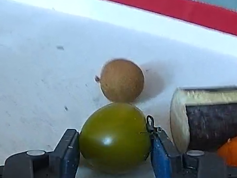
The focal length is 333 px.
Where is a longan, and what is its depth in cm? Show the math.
Position in the image: (121, 80)
Opposite edges: (96, 81), (144, 81)
Apparent size = 144 − 96 = 48 px
Physical size ≈ 2.7 cm
Distance = focal length × physical size ÷ apparent size = 333 × 2.7 ÷ 48 = 18.7 cm
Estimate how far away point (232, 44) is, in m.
0.233
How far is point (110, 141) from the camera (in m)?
0.128
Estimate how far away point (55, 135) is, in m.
0.176
